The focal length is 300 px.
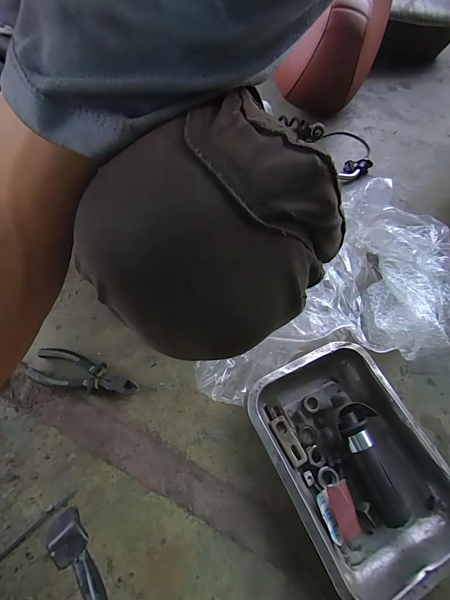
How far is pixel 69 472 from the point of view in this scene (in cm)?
37.4

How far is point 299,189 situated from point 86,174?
0.326 feet

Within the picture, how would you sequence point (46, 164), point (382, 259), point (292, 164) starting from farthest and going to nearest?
point (382, 259) > point (46, 164) > point (292, 164)

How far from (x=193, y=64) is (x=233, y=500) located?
1.411 ft

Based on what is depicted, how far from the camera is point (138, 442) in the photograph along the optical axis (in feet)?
1.276

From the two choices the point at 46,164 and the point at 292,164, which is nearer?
the point at 292,164

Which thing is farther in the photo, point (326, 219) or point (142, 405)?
point (142, 405)

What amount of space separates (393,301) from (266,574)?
0.397m

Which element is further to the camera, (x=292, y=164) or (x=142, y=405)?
(x=142, y=405)

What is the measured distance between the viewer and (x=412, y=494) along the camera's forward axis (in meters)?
0.373

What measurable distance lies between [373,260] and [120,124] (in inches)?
20.98

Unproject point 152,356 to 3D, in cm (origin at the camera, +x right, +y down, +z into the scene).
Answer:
(-10.7, 8.3, 43.8)

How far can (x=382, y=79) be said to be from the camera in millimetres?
853

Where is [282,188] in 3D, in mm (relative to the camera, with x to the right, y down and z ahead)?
(20, -40, 105)

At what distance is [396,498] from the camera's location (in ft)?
1.121

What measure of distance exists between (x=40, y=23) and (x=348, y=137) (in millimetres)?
772

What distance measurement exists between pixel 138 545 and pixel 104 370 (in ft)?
0.698

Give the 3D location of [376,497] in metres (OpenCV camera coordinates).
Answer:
(0.178, 0.233, 0.349)

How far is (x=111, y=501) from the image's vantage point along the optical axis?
1.189ft

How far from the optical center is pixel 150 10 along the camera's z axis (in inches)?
4.25

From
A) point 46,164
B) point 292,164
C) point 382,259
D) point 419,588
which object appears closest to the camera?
point 292,164

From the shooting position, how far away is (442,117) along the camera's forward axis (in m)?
0.782

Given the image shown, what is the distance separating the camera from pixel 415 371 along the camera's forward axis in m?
0.457
